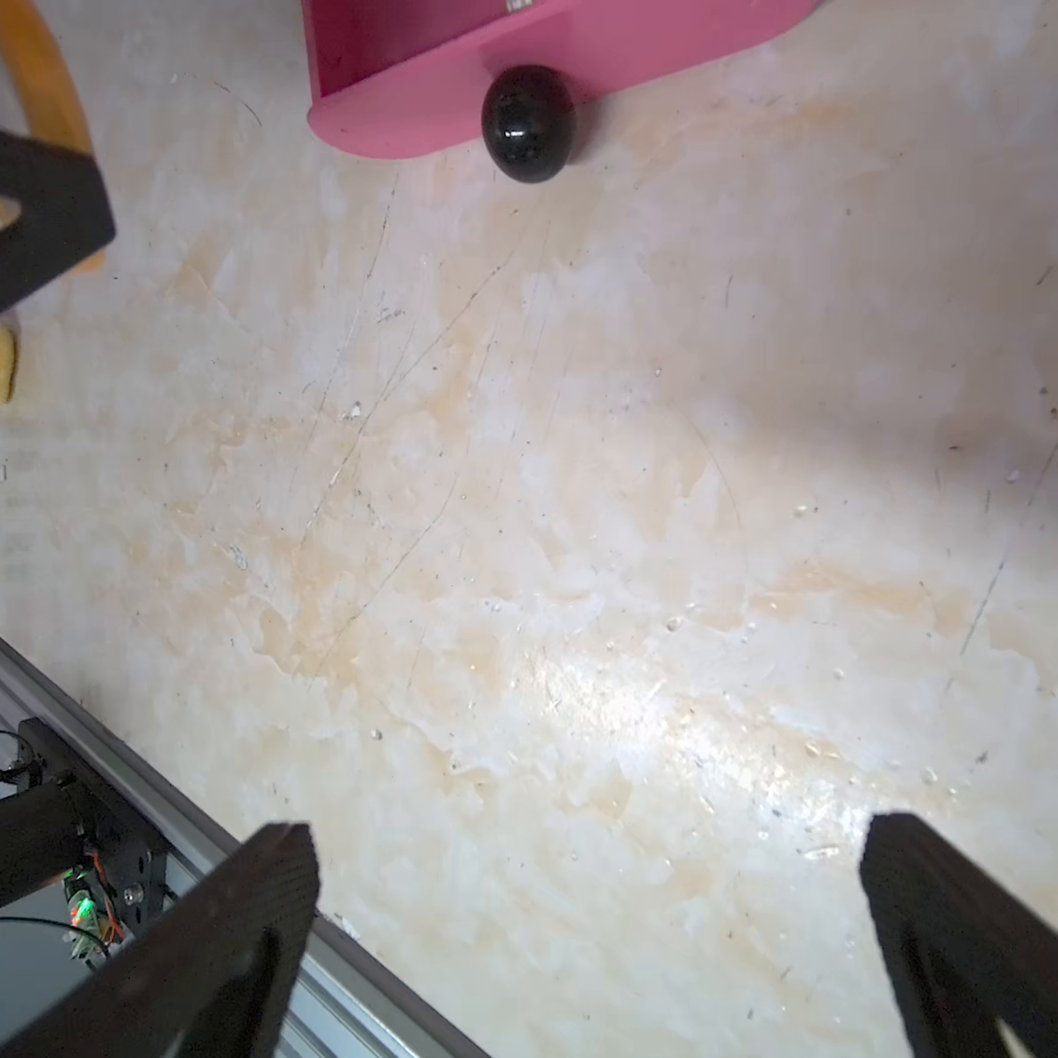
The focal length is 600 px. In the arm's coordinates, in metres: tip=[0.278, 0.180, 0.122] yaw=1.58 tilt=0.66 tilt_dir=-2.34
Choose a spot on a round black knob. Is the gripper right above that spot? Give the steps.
Round black knob: at (525, 109)
Going straight down, the gripper lands at: (752, 689)
Offset right in the picture ≈ -0.061 m
Offset up in the picture ≈ 0.170 m
Picture right, in the arm's axes = (cos(yaw), sin(yaw)) = (cos(1.58), sin(1.58)) = (-0.009, 1.000)
Picture up, in the arm's axes = (-sin(yaw), cos(yaw)) = (-1.000, -0.009)
Move = offset right * picture right + offset up * picture up = -0.061 * (-0.009, 1.000) + 0.170 * (-1.000, -0.009) = (-0.169, -0.063) m
Goal = tip + move = (0.278, 0.180) + (-0.169, -0.063) = (0.109, 0.117) m
Length of the move = sqrt((-0.169)^2 + (-0.063)^2) = 0.180 m
Lined up (within 0.02 m)? 0.180 >= 0.02, so no
